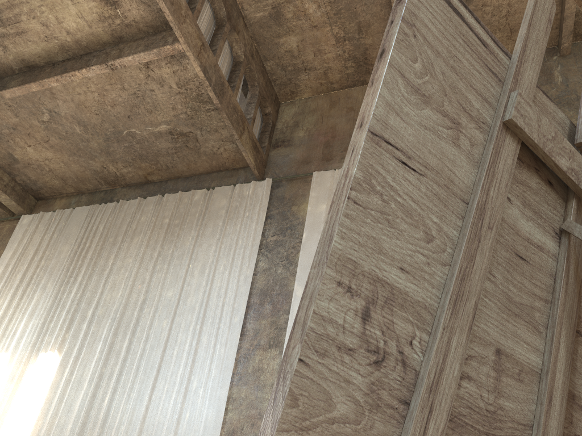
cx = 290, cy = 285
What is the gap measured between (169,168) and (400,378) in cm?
1287

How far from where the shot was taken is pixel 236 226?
10923 millimetres

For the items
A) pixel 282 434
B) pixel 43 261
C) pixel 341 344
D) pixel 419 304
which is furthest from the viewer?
pixel 43 261

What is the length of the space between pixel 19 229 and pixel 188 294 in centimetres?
658

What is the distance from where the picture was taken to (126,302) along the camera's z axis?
10.8 m

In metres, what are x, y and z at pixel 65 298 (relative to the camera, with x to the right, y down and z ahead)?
(-5.21, 0.30, 11.55)

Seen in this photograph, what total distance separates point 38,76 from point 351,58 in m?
6.82

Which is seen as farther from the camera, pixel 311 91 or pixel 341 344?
pixel 311 91

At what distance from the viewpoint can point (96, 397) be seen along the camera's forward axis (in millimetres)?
9757

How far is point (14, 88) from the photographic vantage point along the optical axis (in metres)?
10.3

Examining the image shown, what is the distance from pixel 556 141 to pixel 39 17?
11.3m

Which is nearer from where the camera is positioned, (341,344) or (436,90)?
(341,344)

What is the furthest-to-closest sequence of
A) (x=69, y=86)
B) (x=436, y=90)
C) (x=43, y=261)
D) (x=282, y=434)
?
(x=43, y=261) > (x=69, y=86) > (x=436, y=90) > (x=282, y=434)

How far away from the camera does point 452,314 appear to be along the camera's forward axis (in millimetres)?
514

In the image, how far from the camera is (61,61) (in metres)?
10.2

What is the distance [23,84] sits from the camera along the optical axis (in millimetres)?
10218

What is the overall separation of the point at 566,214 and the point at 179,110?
36.9 feet

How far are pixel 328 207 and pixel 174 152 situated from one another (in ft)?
14.1

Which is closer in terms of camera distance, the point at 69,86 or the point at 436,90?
the point at 436,90

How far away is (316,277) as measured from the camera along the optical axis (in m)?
0.45

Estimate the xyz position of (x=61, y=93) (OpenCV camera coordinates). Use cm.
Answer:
(-504, -421, 1097)

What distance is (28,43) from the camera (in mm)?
9978

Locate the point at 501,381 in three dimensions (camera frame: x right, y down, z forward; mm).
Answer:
(239, 109, 567)
